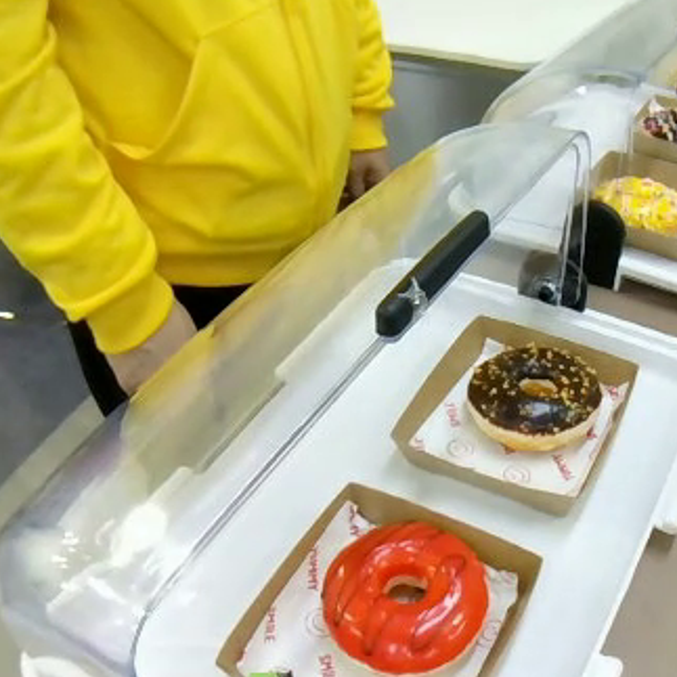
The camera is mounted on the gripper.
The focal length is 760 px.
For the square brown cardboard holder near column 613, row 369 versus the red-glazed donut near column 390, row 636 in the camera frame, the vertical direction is up.
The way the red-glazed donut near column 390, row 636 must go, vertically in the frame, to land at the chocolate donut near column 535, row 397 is up.
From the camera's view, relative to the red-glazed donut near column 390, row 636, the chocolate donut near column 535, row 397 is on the right.
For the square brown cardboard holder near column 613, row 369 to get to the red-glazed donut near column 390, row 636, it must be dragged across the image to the left.
